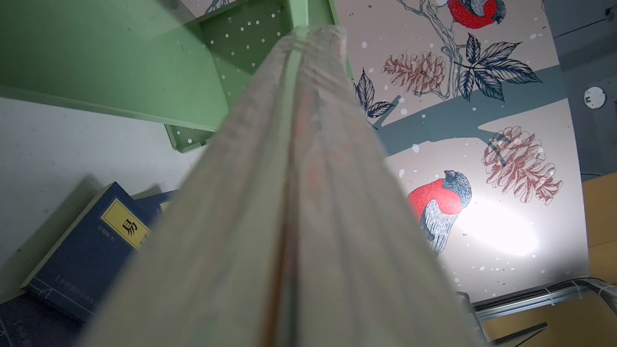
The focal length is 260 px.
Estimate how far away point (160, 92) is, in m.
0.259
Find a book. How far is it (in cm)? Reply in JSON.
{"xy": [70, 280], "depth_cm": 22.8}
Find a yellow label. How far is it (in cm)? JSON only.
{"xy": [126, 224], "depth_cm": 29.9}
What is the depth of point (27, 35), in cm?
13.8
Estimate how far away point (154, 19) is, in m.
0.294
